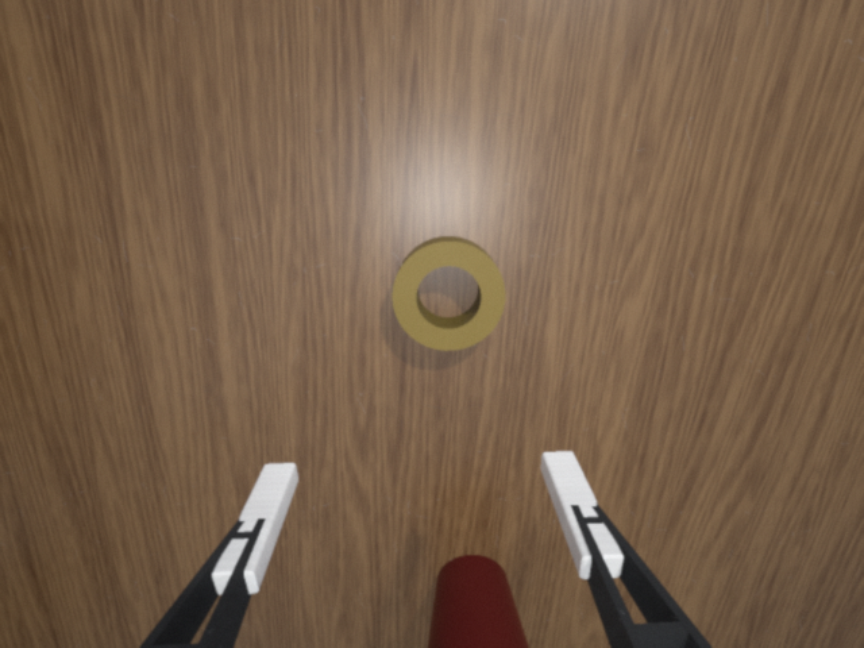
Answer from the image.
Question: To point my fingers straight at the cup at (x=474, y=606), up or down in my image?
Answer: As shown by the wrist cam, the gripper reaches the cup at (x=474, y=606) in aim by moving down.

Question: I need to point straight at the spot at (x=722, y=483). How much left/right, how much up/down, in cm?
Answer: Centering the claw on the spot at (x=722, y=483) means moving it 18.6 centimeters to the right and 10.1 centimeters down.

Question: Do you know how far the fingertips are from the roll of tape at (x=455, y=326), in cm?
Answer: The distance from the fingertips to the roll of tape at (x=455, y=326) is 9.8 centimeters.

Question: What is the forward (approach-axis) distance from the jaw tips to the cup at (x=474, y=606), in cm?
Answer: The approach depth from the fingertips to the cup at (x=474, y=606) is about 5.9 centimeters.

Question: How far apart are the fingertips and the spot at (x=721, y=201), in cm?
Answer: The spot at (x=721, y=201) sits 19.9 centimeters from the gripper's fingertips.

